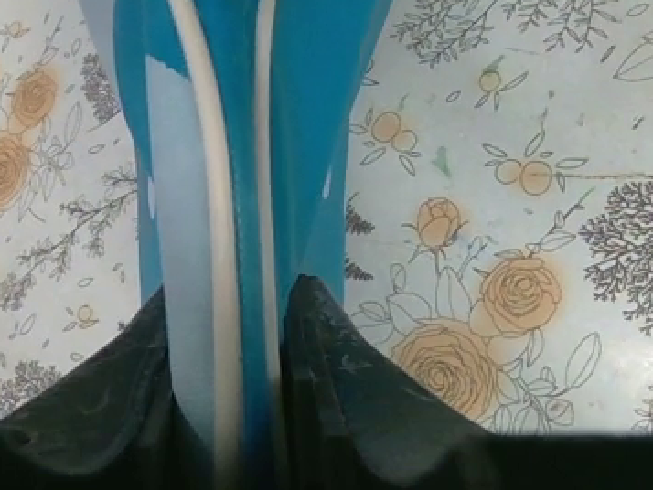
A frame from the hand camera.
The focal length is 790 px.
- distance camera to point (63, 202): 36.1 cm.
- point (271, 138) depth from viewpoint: 11.0 cm.
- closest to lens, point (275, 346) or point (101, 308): Point (275, 346).
